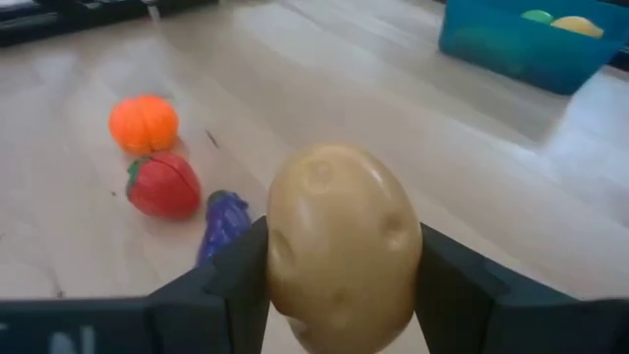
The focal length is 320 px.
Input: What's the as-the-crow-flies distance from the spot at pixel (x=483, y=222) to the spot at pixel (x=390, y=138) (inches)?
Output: 4.2
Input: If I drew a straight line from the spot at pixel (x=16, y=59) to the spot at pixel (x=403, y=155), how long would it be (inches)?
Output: 16.9
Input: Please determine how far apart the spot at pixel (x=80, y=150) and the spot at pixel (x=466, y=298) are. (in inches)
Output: 12.0
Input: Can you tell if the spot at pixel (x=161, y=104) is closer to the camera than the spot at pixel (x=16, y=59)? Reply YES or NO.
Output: YES
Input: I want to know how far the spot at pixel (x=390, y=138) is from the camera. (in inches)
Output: 11.6
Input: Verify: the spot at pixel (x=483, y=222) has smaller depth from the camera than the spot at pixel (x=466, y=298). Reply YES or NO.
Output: NO
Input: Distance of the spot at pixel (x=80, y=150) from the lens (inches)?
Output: 10.5
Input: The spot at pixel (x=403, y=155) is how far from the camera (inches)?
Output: 11.0
